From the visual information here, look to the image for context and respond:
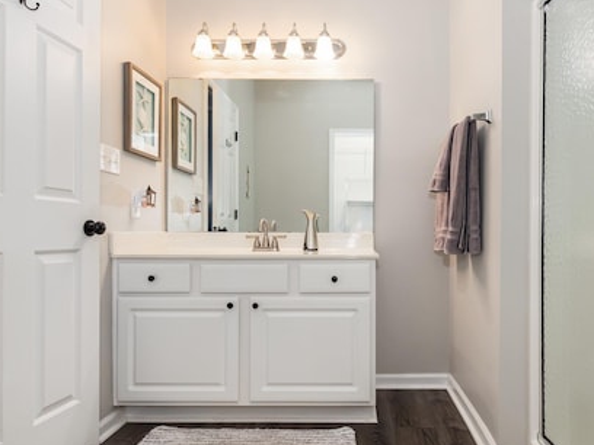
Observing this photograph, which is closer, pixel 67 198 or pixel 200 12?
pixel 67 198

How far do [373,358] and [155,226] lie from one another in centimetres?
128

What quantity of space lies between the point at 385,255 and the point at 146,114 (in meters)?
1.40

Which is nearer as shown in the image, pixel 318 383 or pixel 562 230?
pixel 562 230

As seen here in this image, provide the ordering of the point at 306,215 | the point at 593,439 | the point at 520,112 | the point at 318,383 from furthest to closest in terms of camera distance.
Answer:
the point at 306,215, the point at 318,383, the point at 520,112, the point at 593,439

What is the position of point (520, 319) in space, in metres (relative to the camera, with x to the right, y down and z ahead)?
(0.78, 0.34, 1.82)

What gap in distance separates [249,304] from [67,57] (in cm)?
116

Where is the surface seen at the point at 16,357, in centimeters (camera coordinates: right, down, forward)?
(-83, 40, 171)

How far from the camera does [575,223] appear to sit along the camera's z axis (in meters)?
1.52

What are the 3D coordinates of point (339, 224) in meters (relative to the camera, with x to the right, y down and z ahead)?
(0.24, 0.01, 2.92)

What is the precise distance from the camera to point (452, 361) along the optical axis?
9.13 ft

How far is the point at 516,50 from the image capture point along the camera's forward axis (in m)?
1.83

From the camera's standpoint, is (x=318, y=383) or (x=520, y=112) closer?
(x=520, y=112)

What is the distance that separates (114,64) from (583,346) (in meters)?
2.10

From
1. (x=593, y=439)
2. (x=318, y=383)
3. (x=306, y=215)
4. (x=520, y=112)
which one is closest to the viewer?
(x=593, y=439)

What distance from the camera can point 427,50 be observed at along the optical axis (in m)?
2.88

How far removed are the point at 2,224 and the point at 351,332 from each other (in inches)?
53.0

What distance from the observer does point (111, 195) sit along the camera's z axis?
2.36 metres

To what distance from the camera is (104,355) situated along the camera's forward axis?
2.34 meters

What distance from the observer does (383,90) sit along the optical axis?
2.91 meters

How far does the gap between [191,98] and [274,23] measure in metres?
0.60

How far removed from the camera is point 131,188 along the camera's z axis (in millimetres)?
2558

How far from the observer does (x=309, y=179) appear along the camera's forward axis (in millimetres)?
2926
